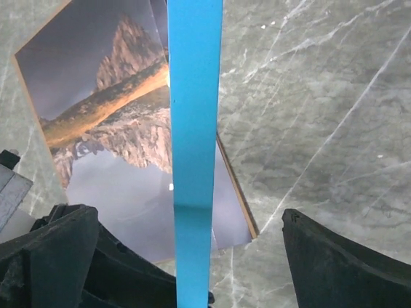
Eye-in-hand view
The thin brown board at (238, 190) appears at a camera distance of 0.385 m.
Measured left/right from the fingertips, the thin brown board at (238, 190) sits 0.051 m to the right.
